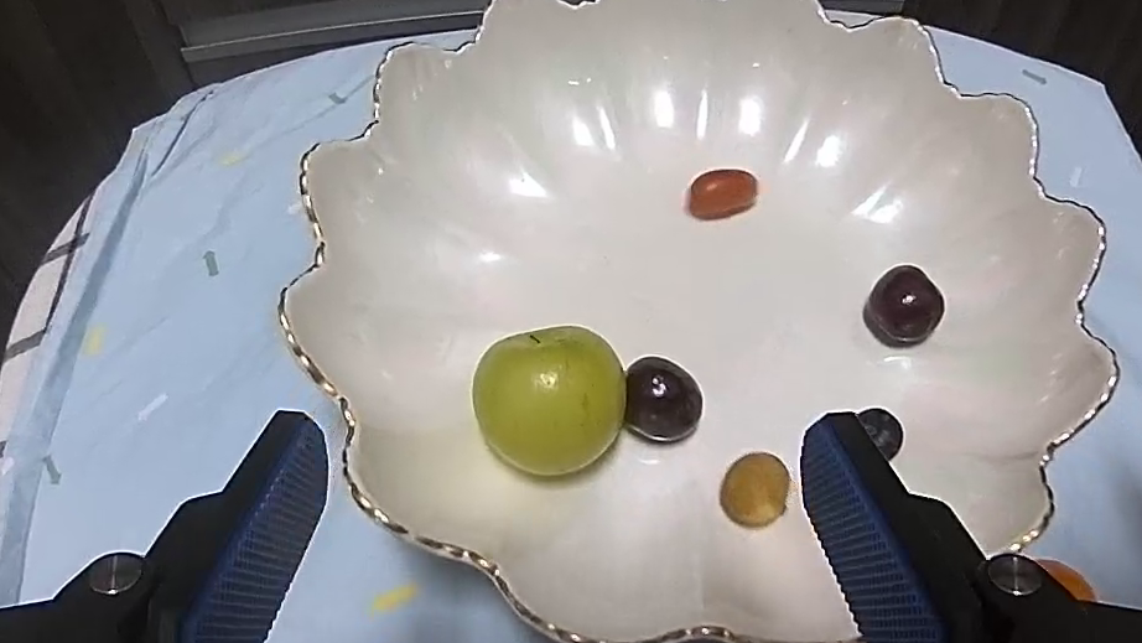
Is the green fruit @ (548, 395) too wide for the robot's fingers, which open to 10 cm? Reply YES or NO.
NO
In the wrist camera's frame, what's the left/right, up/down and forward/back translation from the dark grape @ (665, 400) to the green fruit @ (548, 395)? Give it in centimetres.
3.8 cm left; 0.7 cm up; 2.0 cm back
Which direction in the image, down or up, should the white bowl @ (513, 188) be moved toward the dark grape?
down
